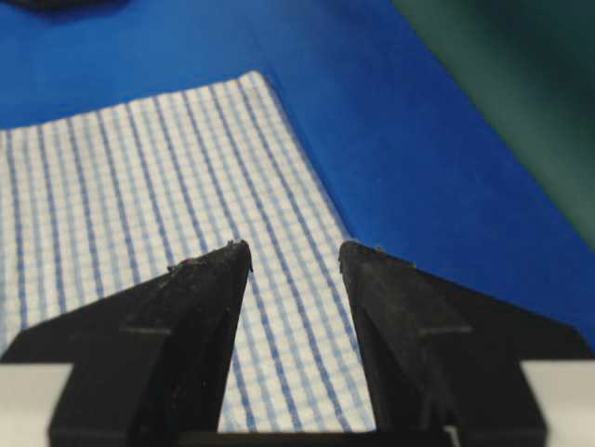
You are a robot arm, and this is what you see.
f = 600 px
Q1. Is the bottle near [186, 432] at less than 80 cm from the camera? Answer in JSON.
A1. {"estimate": null}

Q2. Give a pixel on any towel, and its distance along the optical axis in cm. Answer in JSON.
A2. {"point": [139, 186], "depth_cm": 49.5}

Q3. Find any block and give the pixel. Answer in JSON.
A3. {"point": null}

